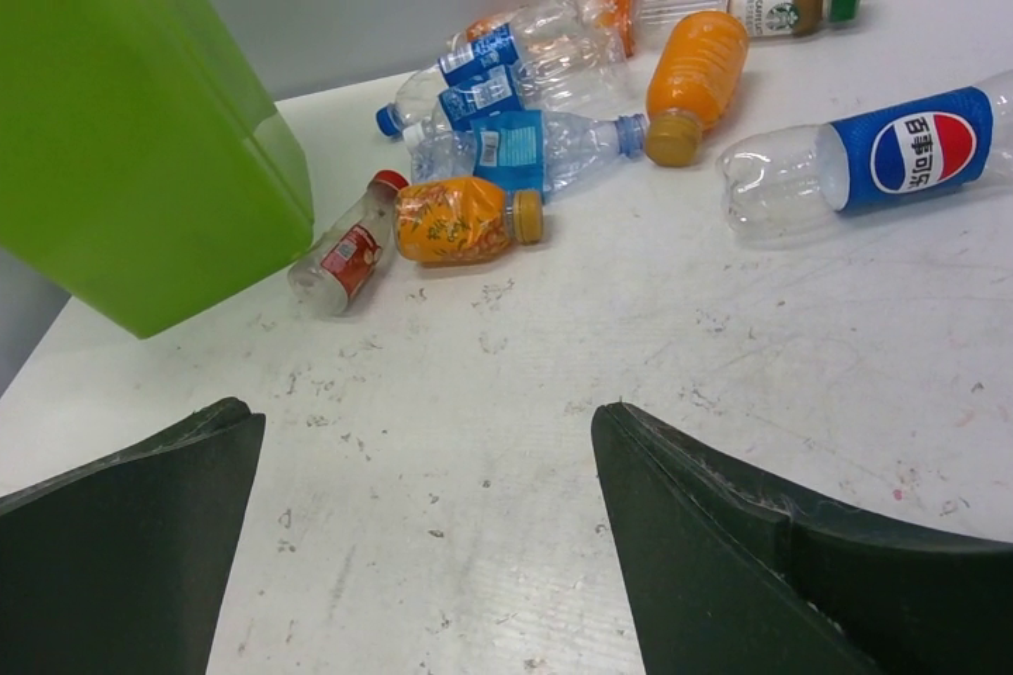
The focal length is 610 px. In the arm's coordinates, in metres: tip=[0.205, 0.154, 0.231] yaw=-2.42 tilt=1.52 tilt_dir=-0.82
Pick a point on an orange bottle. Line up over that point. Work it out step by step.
Orange bottle: at (695, 80)
Spot straight below the gripper: (605, 615)
Gap right in the image ≈ 0.135 m
Gap up in the image ≈ 0.354 m
Image right, in the arm's axes = (cos(yaw), sin(yaw)) = (cos(-2.42), sin(-2.42)) = (-0.751, -0.661)
Image up, in the arm's axes = (-sin(yaw), cos(yaw)) = (0.661, -0.751)
Move = gap right · image right + gap up · image up = 0.135 · (-0.751, -0.661) + 0.354 · (0.661, -0.751) = (0.133, -0.355) m
Goal = tip + move = (0.205, 0.154) + (0.133, -0.355) = (0.338, -0.201) m
Distance to move = √(0.133² + (-0.355)²) = 0.379 m
Lined up before the move (within 0.02 m)? 0.379 ≥ 0.02, so no
